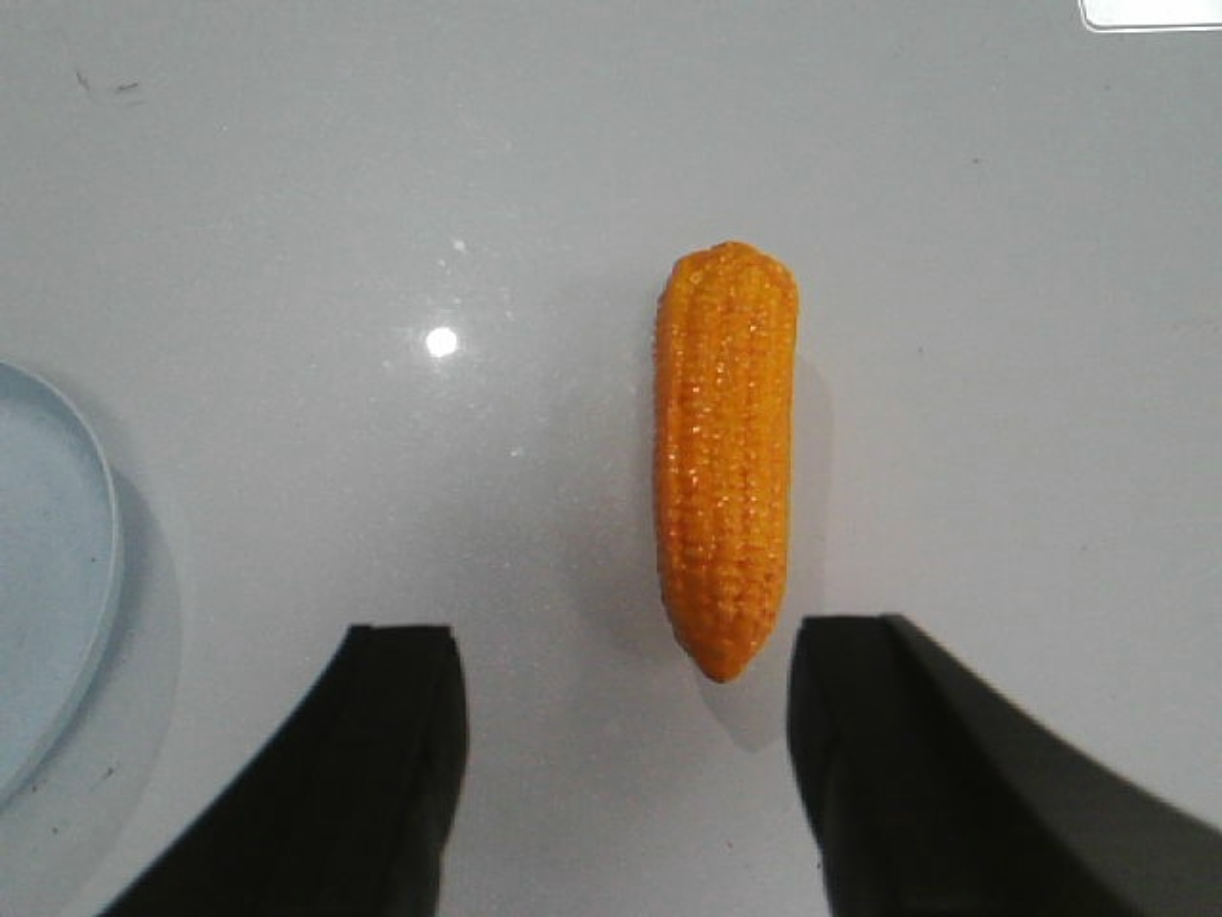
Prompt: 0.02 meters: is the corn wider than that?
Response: yes

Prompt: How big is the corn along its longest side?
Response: approx. 0.132 meters

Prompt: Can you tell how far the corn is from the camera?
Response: approx. 0.282 meters

